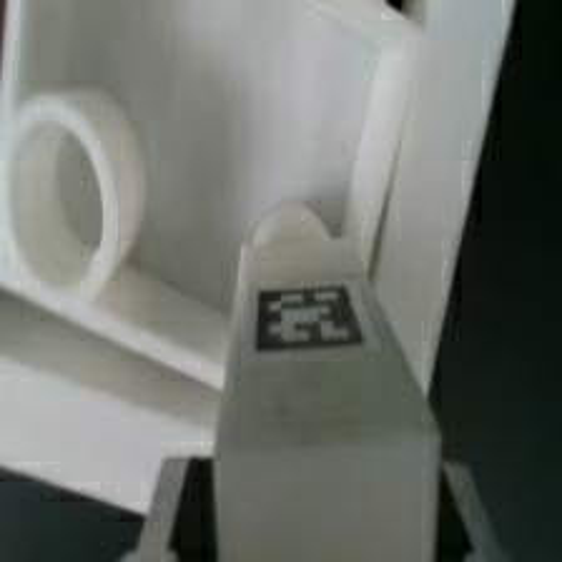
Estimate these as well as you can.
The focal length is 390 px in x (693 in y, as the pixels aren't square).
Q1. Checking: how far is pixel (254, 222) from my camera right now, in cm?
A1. 13.9 cm or so.

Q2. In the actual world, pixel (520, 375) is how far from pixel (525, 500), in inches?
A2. 1.3 in

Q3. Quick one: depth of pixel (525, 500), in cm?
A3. Estimated at 16.0 cm.

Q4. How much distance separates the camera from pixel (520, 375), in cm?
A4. I'd say 15.1 cm.

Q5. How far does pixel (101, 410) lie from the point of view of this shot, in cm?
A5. Looks like 12.2 cm.

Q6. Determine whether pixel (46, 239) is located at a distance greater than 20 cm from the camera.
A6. No.

